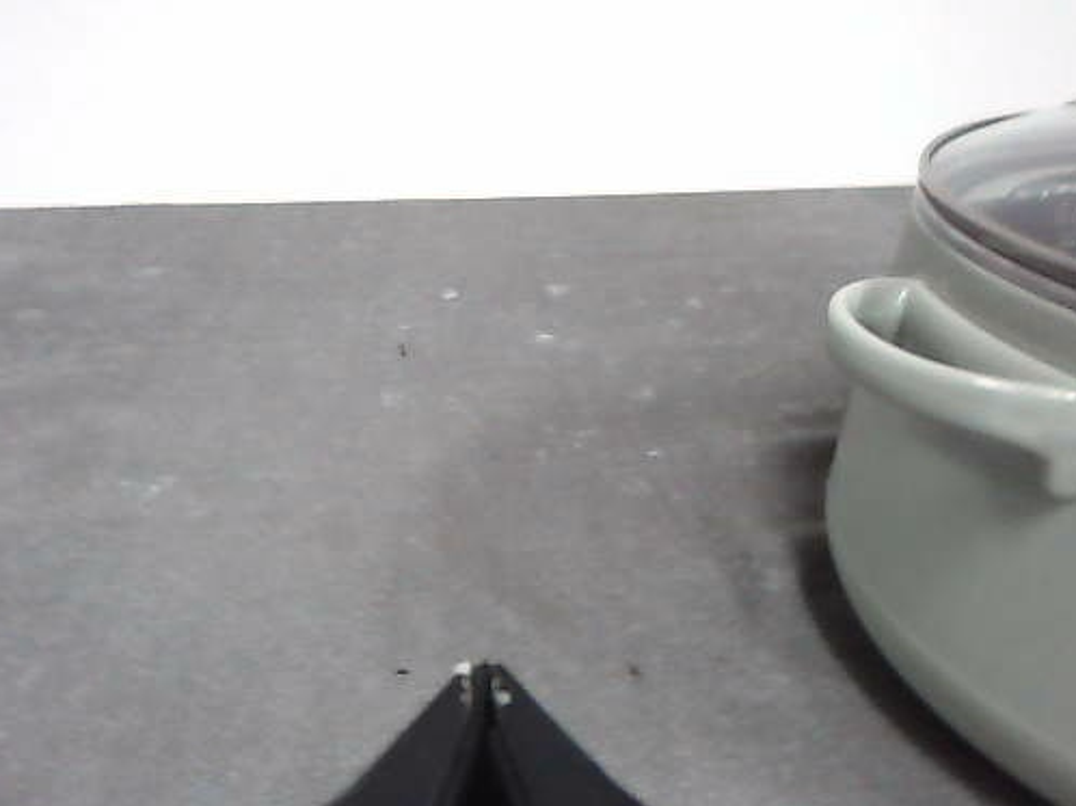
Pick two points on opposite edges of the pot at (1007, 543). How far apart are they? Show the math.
Real size ≈ 19.8 cm
Edge pixels: (991, 119), (991, 759)
Size in pixels = 759 − 119 = 640 px
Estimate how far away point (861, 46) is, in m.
0.715
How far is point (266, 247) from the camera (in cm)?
64.9
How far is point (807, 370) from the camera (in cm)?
48.9
